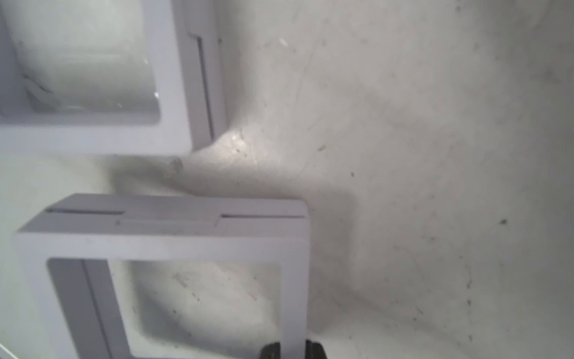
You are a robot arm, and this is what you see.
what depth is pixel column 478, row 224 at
around 7.5 cm
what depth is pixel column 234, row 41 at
around 7.1 cm
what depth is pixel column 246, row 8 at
around 6.9 cm
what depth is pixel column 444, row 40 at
around 6.3 cm
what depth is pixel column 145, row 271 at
around 10.2 cm
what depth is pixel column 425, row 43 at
around 6.4 cm
